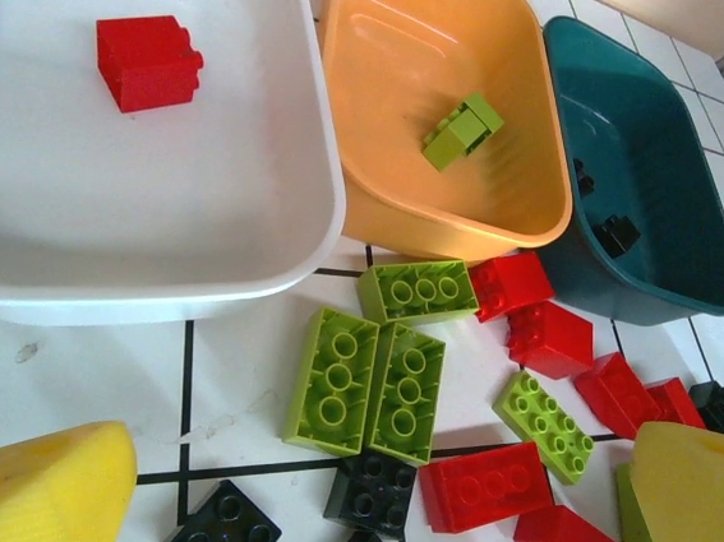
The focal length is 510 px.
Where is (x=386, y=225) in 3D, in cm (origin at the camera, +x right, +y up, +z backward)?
(1.3, 2.4, -26.5)

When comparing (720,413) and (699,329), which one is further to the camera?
(699,329)

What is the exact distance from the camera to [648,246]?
16.50 inches

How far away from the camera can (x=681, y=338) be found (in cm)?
40.1

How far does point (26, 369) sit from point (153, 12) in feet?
0.70

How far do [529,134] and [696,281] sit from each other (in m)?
0.18

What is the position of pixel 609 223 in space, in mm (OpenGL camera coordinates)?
(187, 36, -374)

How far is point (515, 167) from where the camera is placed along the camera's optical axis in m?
0.34

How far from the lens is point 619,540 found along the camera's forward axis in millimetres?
293

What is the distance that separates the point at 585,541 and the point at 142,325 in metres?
0.24

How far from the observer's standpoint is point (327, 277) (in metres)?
0.28

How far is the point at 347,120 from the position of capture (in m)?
0.33

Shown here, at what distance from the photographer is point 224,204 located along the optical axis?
26.5 centimetres

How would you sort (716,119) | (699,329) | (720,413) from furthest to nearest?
1. (716,119)
2. (699,329)
3. (720,413)

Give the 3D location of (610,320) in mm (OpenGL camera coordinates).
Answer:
(186, -37, -371)

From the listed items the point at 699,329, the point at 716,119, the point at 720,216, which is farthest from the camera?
the point at 716,119

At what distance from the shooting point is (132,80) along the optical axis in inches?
9.59

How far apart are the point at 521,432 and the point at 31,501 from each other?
266 mm

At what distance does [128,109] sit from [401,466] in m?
0.22

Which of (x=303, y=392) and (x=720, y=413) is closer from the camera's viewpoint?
(x=303, y=392)

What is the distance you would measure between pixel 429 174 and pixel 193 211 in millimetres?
162

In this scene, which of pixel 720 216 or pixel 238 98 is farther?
pixel 720 216

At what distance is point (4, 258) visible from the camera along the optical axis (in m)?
0.21
